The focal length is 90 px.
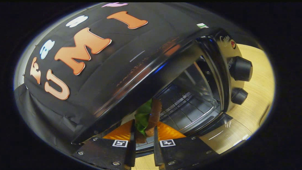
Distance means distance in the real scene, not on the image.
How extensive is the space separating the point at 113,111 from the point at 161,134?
6.0cm

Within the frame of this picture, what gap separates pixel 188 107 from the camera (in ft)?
0.614

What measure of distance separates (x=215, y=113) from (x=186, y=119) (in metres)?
0.065

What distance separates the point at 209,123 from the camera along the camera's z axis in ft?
0.412

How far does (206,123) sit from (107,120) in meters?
0.162

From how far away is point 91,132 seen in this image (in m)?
0.082

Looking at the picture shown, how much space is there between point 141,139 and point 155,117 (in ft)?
0.145

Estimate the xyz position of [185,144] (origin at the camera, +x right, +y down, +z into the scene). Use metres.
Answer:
(0.033, 0.059, 0.059)

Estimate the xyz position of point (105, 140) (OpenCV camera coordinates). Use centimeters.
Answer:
(-4.2, 5.9, 6.0)

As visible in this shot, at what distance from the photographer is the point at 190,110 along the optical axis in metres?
0.178

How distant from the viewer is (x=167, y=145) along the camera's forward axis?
0.060 meters

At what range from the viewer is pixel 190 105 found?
7.41 inches

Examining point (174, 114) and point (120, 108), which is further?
point (174, 114)

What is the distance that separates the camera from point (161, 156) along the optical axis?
0.154 feet

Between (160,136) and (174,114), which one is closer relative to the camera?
(160,136)

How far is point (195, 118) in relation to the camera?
156mm

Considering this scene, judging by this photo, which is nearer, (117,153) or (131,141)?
(117,153)
